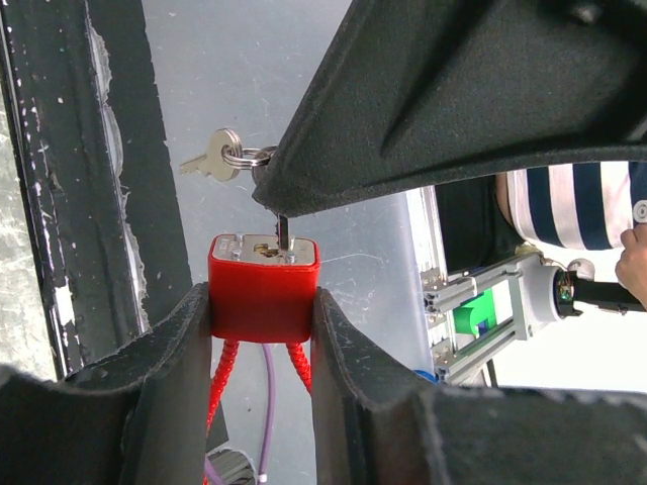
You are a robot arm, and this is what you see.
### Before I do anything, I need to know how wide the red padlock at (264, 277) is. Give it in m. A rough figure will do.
0.03 meters

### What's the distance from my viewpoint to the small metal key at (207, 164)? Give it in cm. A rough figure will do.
12 centimeters

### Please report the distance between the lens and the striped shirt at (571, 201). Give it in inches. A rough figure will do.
30 inches

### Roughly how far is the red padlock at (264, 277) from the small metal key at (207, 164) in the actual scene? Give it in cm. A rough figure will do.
4 centimeters

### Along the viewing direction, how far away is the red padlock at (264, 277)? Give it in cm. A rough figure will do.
13 centimeters

